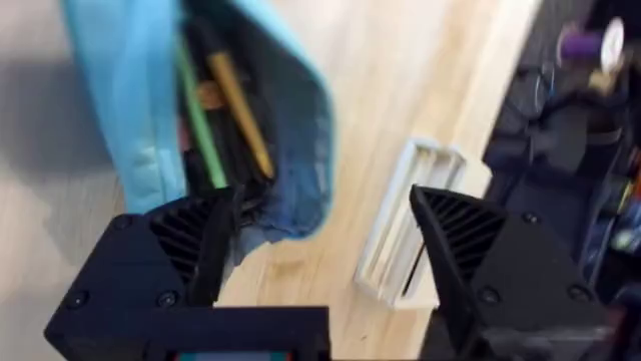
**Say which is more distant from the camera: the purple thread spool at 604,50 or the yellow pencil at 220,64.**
The purple thread spool.

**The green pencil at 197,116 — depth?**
9.3 in.

